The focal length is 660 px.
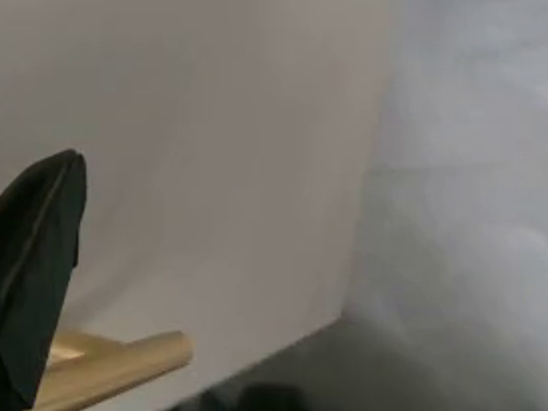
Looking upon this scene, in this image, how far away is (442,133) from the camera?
29.16 inches

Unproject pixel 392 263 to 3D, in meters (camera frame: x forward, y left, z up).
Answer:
(0.743, -0.134, -0.066)

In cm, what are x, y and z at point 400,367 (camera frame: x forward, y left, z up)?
(73.4, -14.1, -18.2)

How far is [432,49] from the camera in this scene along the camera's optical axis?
2.458 ft

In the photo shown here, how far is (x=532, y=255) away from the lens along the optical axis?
0.697 meters

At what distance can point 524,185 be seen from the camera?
0.709 meters

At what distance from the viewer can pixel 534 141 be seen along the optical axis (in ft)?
2.325

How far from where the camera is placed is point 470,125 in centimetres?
73.2

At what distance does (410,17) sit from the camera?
761 mm

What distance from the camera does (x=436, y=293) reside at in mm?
725

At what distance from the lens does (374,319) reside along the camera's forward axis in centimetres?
74.3
